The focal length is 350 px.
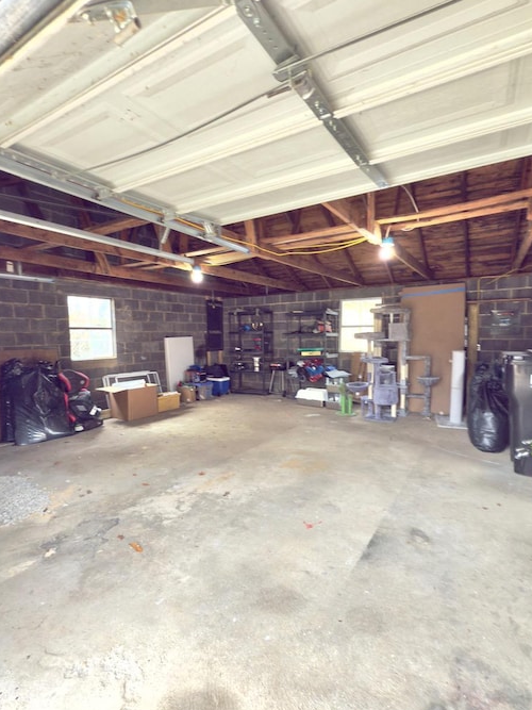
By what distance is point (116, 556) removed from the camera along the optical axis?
2.19 metres

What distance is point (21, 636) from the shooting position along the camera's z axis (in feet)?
5.20

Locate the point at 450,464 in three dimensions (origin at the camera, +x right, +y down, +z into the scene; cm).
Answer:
(199, 119, 384)

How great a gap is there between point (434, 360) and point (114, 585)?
5905 mm

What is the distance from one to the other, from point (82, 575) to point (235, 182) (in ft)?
8.29

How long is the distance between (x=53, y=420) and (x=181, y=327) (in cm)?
370

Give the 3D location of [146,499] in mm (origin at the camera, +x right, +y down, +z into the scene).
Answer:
(-1045, 1259, 2964)

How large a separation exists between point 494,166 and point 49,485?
224 inches

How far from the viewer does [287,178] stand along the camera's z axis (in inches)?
81.9

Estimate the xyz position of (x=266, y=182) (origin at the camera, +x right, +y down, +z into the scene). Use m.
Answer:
(0.00, -1.05, 2.14)

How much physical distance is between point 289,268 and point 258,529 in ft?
18.8

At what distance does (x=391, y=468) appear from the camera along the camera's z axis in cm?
371

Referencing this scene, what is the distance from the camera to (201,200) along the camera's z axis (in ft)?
7.83

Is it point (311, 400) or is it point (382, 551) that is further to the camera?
point (311, 400)

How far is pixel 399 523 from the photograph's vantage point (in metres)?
2.62

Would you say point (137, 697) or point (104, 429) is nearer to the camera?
point (137, 697)

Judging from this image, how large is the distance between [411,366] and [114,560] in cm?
580

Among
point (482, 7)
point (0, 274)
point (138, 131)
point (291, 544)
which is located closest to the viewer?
point (482, 7)

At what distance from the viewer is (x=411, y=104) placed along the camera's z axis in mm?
1513

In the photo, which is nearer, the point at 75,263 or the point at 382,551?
the point at 382,551

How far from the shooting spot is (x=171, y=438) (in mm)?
4848

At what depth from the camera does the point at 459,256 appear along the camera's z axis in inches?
239

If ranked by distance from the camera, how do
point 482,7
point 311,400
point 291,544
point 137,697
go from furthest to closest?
point 311,400 > point 291,544 > point 137,697 > point 482,7
